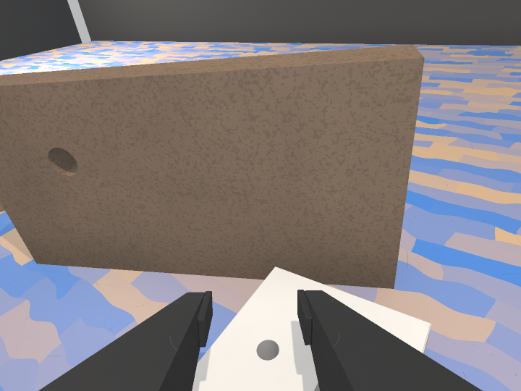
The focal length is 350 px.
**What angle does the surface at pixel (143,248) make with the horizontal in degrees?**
90

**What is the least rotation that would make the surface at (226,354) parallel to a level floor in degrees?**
0

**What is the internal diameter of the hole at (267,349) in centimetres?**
0.8

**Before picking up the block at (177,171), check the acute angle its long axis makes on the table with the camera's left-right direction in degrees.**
11

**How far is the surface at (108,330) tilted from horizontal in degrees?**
0

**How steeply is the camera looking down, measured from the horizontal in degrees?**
32

